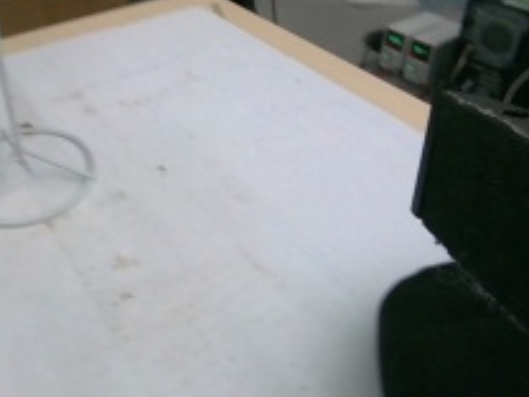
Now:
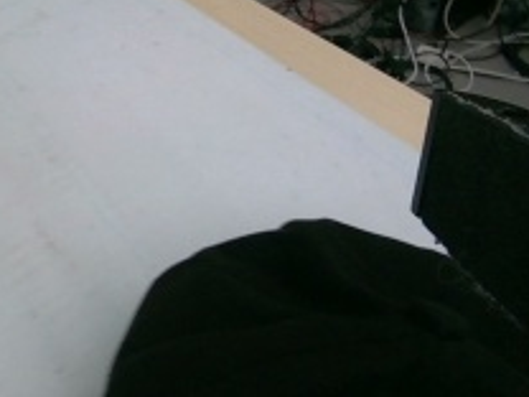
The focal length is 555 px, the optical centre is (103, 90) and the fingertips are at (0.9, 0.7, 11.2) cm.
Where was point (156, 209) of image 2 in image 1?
[342, 242]
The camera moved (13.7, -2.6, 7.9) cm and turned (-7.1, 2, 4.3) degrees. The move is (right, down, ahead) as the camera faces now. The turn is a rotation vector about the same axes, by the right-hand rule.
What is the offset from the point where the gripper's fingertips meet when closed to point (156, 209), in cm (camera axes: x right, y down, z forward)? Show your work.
Match in image 1: (342, 242)
Lens distortion: small
Without the rotation = (342, 242) rotated by (7.1, -2, -4.3) degrees = (322, 152)
Shift in x = 322 − 156 = 166 px
Pixels from centre = 322 − 103 = 219 px
Depth = (focal length × move right − pixels from centre × move ahead) / shift = (555 × 13.7 − 219 × 7.9) / 166 = (7603.5 − 1730.1) / 166 = 5873.4 / 166 = 35.4 cm
Right of the camera = (x − centre x) × depth / focal length = (156 − 103) × 35.4 / 555 = 3.4 cm
Down from the camera = (y − centre y) × depth / focal length = (209 − 90) × 35.4 / 555 = 7.6 cm
Offset = (right, down, depth) − fingertips = (3.4, 7.6, 35.4) − (0.9, 0.7, 11.2) = (2.5, 6.9, 24.2) cm
Between the fingers? no
